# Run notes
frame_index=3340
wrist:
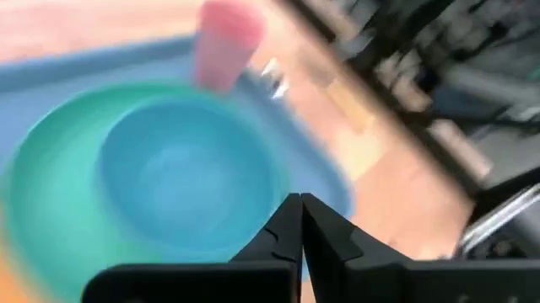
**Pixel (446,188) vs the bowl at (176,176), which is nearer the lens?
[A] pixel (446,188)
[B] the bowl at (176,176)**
[B] the bowl at (176,176)

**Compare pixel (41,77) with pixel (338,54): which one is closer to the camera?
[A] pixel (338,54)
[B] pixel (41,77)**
[B] pixel (41,77)

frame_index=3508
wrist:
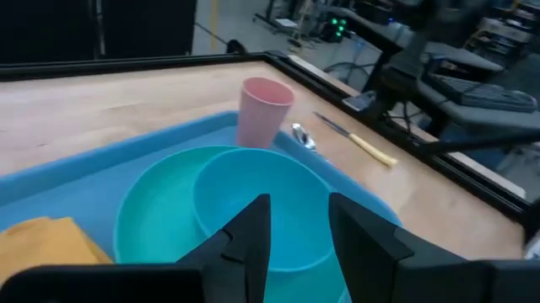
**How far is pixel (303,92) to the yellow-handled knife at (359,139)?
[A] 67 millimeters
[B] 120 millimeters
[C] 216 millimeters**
[C] 216 millimeters

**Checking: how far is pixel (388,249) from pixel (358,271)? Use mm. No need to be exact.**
20 millimeters

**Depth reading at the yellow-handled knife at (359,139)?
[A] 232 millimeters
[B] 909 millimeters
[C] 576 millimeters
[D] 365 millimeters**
[C] 576 millimeters

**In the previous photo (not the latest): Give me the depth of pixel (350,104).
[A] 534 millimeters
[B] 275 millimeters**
[A] 534 millimeters

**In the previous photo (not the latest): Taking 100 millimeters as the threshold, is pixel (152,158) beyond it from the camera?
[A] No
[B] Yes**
[B] Yes

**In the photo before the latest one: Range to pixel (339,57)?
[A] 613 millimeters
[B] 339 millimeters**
[A] 613 millimeters

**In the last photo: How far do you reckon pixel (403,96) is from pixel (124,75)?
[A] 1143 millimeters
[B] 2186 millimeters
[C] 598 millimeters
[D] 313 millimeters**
[C] 598 millimeters

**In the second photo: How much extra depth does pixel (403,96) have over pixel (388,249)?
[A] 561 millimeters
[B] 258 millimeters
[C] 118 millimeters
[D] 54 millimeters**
[A] 561 millimeters

